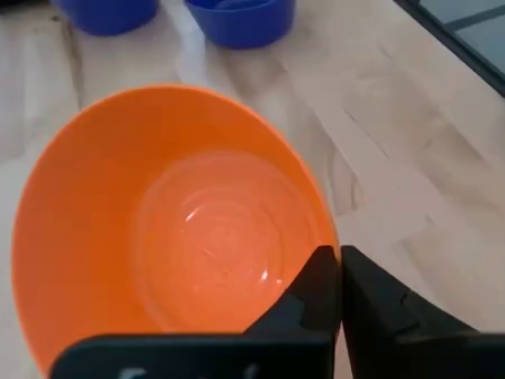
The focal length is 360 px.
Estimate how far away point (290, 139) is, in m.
0.292
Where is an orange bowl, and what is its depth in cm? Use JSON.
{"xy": [174, 222], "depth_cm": 14.7}
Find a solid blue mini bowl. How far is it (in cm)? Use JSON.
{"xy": [243, 23], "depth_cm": 32.8}
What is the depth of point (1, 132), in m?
0.315
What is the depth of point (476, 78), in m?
0.321
